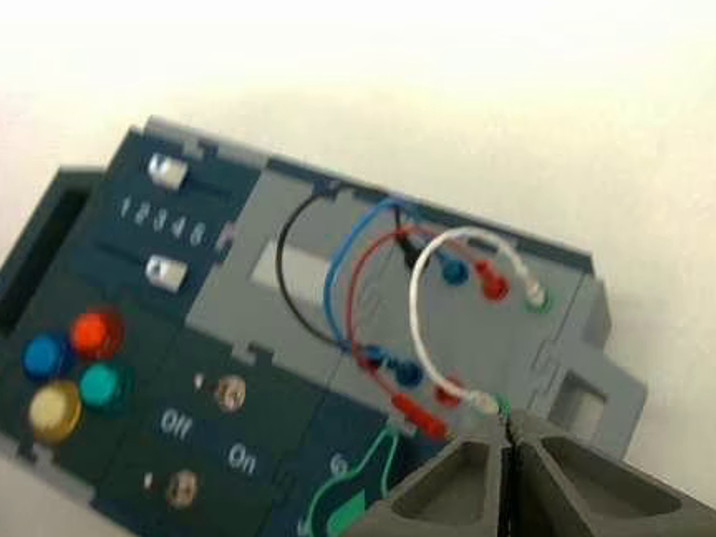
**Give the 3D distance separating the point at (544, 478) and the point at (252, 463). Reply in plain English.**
The distance is about 0.279 m.

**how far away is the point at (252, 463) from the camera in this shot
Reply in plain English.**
Its depth is about 0.360 m.

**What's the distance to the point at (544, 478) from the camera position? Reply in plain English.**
0.101 m or so.

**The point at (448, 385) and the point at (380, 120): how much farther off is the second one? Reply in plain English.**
It's 0.192 m farther away.

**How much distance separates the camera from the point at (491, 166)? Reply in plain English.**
The camera is 0.465 m from the point at (491, 166).

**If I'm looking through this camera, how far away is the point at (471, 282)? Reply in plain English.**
It's roughly 0.348 m from the lens.

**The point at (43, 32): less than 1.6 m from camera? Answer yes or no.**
yes

